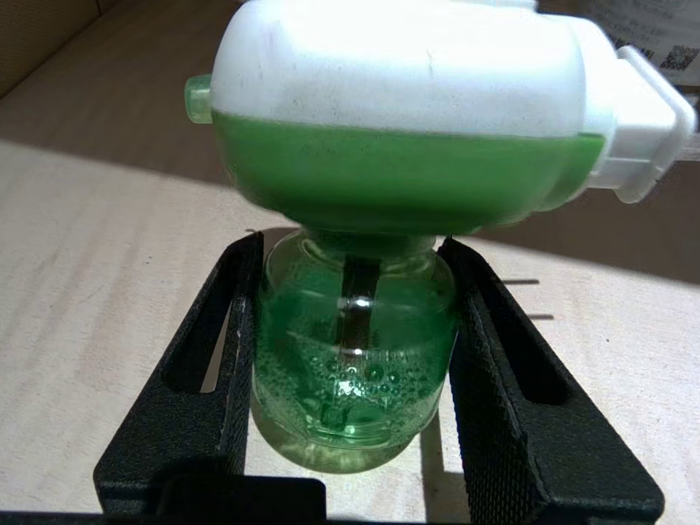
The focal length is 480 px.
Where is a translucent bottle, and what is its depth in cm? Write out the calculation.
Location: (356, 336)
Edges: (258, 337), (449, 352)
Size in the image = √((449 - 258)² + (352 - 337)²) = 192 px
Physical size ≈ 4.3 cm
Depth = focal length × physical size / size in the image = 480 × 4.3 / 192 = 10.8 cm
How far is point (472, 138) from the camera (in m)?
0.068
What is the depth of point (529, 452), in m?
0.071
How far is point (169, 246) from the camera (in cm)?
15.1
